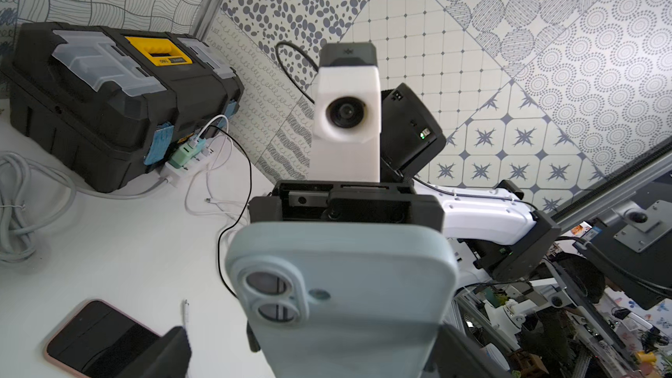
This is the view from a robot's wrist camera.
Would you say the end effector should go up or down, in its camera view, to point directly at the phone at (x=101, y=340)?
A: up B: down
B
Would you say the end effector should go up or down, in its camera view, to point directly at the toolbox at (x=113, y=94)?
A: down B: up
B
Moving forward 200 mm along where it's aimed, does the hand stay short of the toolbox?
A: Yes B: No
A
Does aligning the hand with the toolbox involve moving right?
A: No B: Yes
A
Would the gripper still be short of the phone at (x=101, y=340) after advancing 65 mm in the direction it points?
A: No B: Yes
B
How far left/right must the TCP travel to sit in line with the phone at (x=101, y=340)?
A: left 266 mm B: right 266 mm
A
